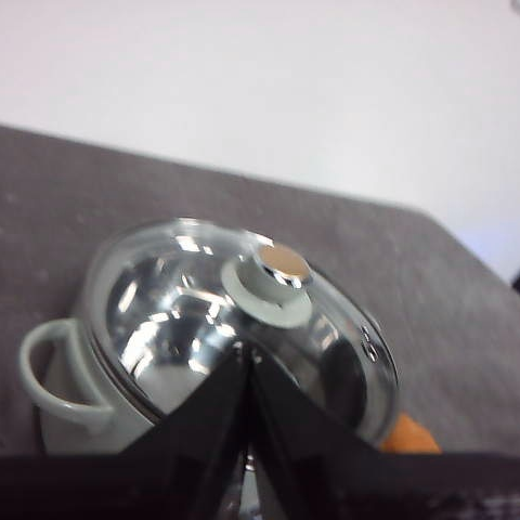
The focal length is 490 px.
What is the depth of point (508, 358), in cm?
76.4
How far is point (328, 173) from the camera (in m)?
1.027
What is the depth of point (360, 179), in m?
1.071
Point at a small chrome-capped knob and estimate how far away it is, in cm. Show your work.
Position in the image: (267, 284)
Endpoints: (223, 287), (306, 287)
Apparent size = 306 - 223 = 83 px
Real size ≈ 5.4 cm
Depth = focal length · real size / apparent size = 490 · 5.4 / 83 = 31.9 cm
